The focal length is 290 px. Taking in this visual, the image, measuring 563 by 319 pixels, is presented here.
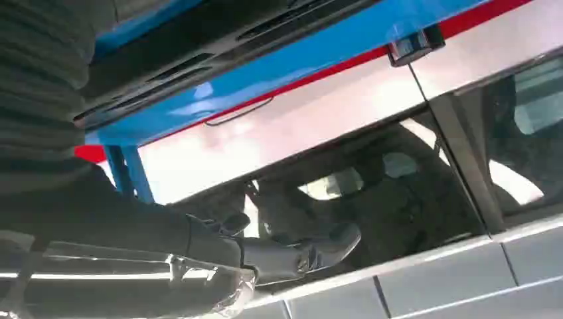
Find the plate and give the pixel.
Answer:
(199, 46)

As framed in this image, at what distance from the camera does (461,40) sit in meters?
0.66
